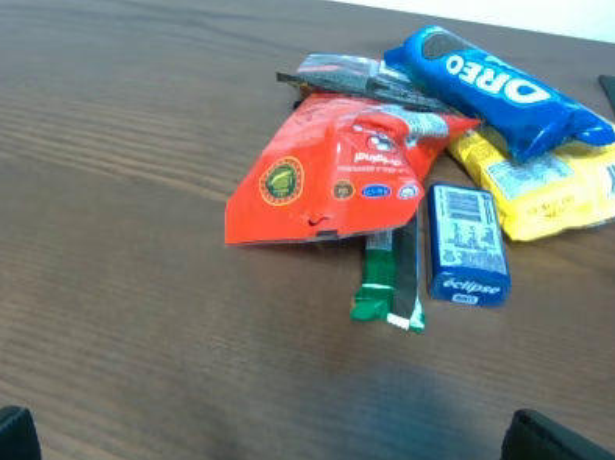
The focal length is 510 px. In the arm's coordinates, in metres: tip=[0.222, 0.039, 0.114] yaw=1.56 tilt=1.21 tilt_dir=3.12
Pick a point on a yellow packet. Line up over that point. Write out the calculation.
Yellow packet: at (565, 191)
Where the gripper would land: below the picture
Offset right in the picture: about 0.181 m
Offset up in the picture: about 0.193 m
Picture right, in the arm's axes = (cos(yaw), sin(yaw)) = (cos(1.56), sin(1.56)) = (0.011, 1.000)
Picture up, in the arm's axes = (-sin(yaw), cos(yaw)) = (-1.000, 0.011)
Move = offset right * picture right + offset up * picture up = 0.181 * (0.011, 1.000) + 0.193 * (-1.000, 0.011) = (-0.191, 0.183) m
Goal = tip + move = (0.222, 0.039) + (-0.191, 0.183) = (0.031, 0.222) m
Distance to move = sqrt((-0.191)^2 + 0.183^2) = 0.265 m
Lined up before moving (within 0.02 m)? 0.265 >= 0.02, so no
